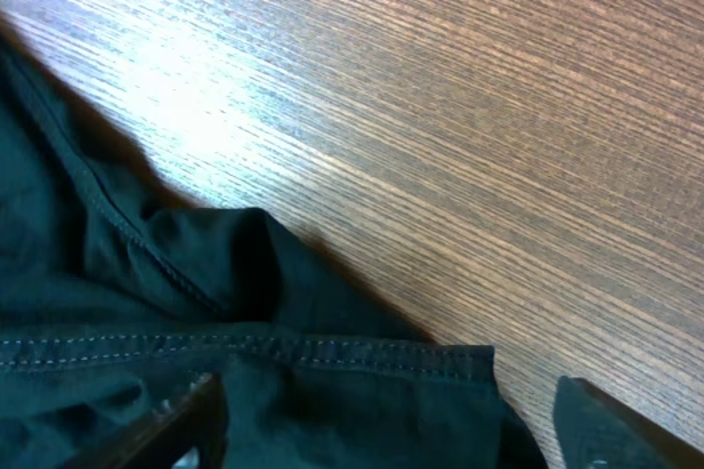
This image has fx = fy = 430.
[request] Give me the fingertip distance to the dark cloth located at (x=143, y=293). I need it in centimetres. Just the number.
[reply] 9.8
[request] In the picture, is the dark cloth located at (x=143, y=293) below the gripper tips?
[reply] no
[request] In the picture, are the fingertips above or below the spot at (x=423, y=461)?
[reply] above
